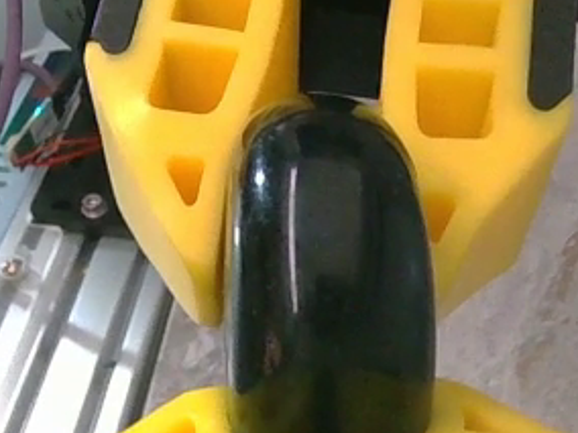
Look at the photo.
What's the depth to the spot at pixel (x=167, y=1)? Tell me briefly.

Roughly 0.109 m.

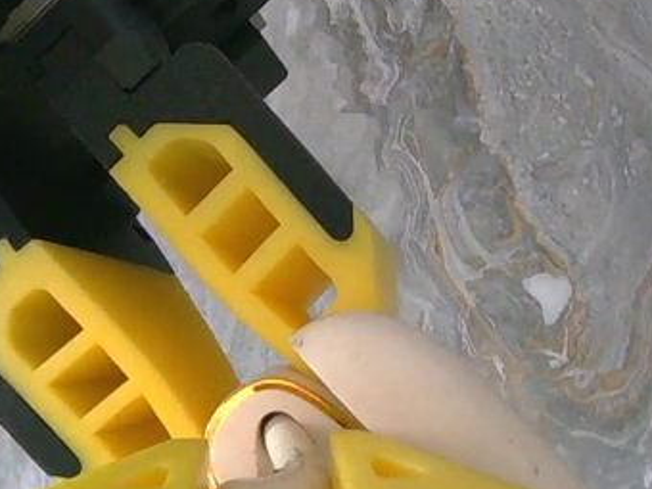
What's the depth to the spot at pixel (x=148, y=399)? Tell me briefly.

Roughly 0.118 m.

